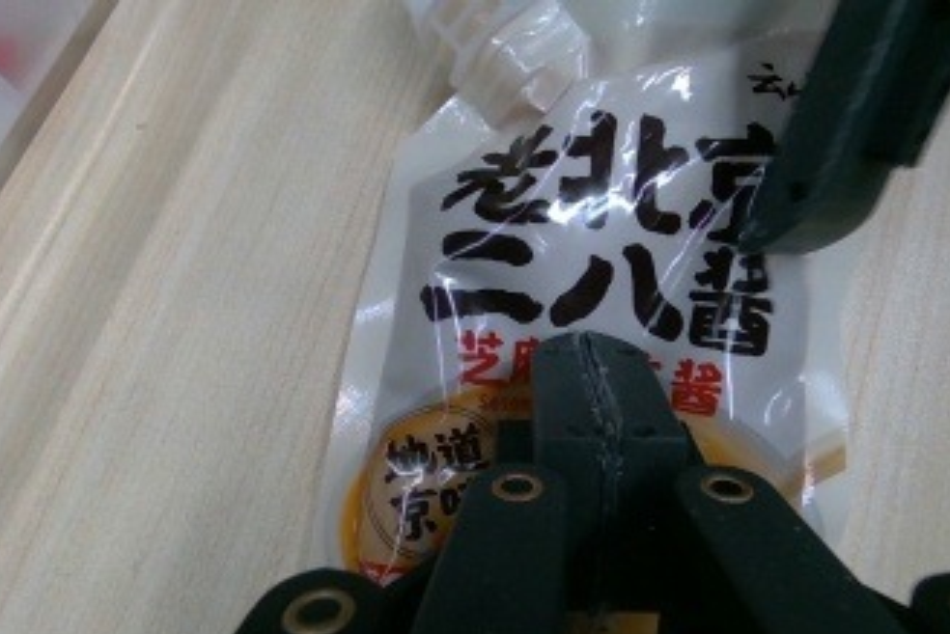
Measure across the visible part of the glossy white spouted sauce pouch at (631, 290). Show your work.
Real size ~ 9.3 cm
Endpoints: (363, 290), (841, 290)
Size in pixels = 841 - 363 = 478 px
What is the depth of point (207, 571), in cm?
10.4
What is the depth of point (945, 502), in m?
0.114
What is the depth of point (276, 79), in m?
0.131
